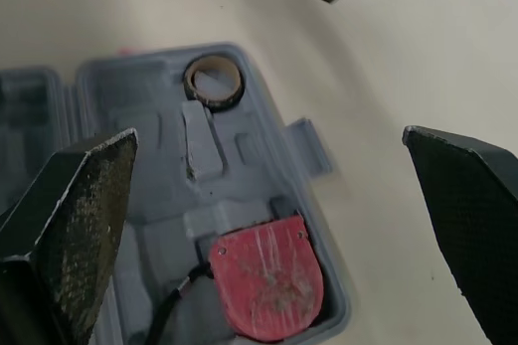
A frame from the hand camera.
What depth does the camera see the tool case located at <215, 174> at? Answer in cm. 23.7 centimeters
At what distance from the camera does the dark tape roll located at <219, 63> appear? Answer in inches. 11.1 inches
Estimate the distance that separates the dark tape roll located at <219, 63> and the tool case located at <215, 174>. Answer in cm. 8.6 centimeters
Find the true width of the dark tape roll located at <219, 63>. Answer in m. 0.043 meters
